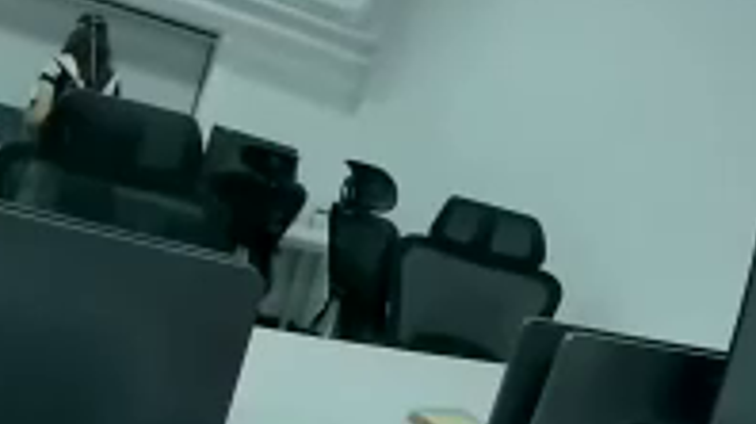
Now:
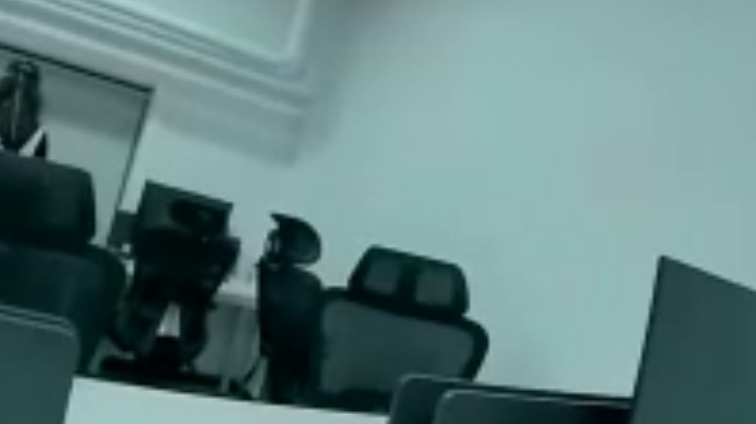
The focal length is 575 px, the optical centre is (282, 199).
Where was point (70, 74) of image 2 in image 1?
[137, 19]
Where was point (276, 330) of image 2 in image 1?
[345, 275]
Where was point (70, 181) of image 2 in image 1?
[175, 124]
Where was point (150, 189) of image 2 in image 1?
[218, 134]
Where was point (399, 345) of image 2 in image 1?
[473, 294]
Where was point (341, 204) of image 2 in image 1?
[414, 152]
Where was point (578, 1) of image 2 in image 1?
out of view
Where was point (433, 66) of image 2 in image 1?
[507, 20]
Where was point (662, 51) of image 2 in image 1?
[744, 18]
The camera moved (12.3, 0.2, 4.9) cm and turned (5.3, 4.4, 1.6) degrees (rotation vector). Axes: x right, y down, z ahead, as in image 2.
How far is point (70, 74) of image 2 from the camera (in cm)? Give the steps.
Match in image 1: (137, 19)
Lens distortion: too large to triangulate
Estimated depth ≈ 346.9 cm
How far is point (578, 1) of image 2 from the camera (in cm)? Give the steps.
Match in image 1: out of view, so can't triangulate
Estimated depth ≈ 190.9 cm
